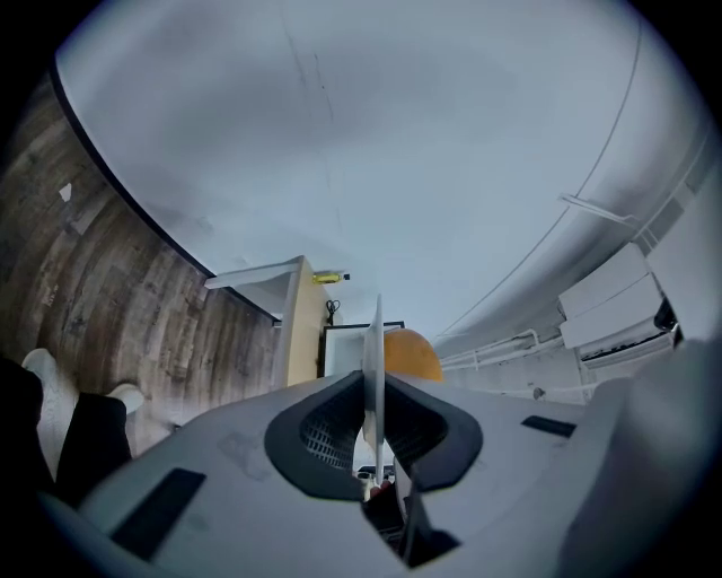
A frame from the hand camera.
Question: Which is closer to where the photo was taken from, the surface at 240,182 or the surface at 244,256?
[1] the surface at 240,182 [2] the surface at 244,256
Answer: [1]

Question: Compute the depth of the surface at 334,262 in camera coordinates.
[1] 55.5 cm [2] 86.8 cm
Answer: [2]

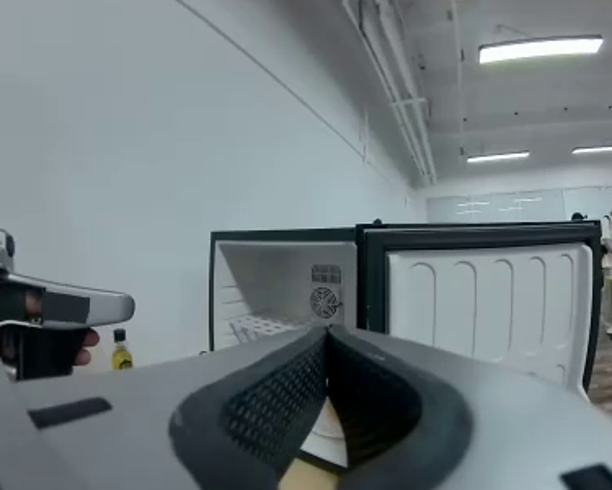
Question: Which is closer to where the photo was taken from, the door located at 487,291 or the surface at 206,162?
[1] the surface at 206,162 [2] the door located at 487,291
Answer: [2]

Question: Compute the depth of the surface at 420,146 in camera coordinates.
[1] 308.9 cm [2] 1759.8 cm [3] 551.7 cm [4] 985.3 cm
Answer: [1]

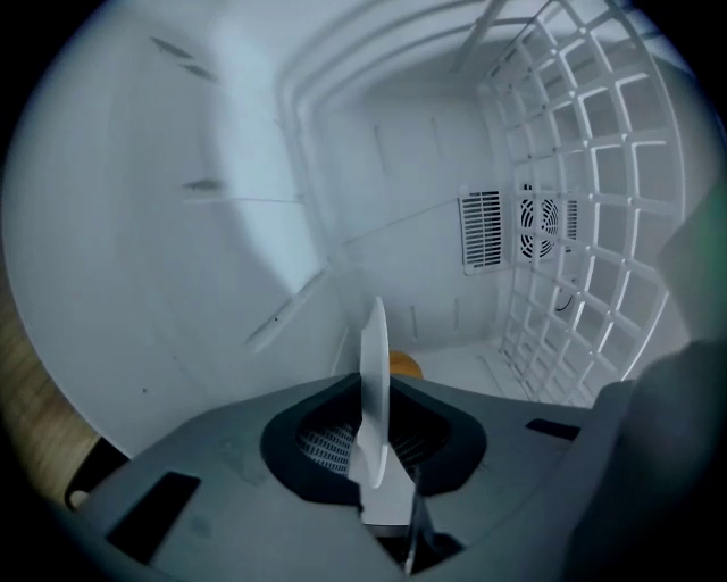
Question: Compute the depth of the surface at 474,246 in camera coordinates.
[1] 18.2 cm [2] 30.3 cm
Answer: [1]

